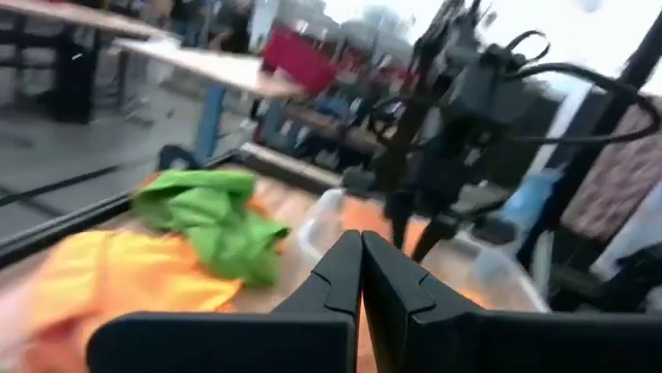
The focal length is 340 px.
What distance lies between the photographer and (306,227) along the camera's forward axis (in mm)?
333

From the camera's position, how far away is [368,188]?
1.280 feet

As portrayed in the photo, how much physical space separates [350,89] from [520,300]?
188.6cm

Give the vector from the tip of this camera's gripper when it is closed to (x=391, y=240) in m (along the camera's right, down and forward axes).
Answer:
(0.050, 0.034, 0.239)

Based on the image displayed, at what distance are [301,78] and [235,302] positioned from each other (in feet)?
6.51

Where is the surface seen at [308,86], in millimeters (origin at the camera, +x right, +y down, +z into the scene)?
(-162, -681, 2216)

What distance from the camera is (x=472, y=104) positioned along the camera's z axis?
0.29 metres

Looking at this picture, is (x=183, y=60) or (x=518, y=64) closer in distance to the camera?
(x=518, y=64)

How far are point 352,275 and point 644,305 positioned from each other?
980 millimetres

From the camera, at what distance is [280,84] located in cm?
198.6

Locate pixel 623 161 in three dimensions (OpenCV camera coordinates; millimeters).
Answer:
(1758, -172, 2008)

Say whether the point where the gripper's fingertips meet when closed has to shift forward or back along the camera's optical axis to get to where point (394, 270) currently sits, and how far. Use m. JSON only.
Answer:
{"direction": "back", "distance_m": 0.034}

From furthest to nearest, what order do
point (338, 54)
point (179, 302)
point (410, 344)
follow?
point (338, 54), point (179, 302), point (410, 344)

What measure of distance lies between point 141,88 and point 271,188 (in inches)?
184.13

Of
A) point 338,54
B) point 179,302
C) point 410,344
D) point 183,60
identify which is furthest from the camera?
point 338,54

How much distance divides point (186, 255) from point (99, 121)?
3.39 metres

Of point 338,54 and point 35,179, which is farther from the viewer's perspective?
point 338,54

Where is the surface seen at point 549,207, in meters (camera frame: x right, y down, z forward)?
(0.454, 0.038, 0.697)

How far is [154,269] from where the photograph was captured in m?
0.37

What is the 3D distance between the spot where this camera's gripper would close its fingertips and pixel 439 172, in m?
0.25

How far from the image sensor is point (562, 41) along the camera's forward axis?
3451mm

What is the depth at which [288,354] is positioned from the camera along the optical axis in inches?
1.38

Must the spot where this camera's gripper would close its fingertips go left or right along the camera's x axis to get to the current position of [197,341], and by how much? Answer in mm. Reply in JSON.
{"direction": "left", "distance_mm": 24}

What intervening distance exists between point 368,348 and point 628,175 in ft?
7.83

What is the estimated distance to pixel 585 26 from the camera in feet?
11.01

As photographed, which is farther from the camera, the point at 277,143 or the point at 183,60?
the point at 277,143

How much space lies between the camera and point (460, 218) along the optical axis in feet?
1.12
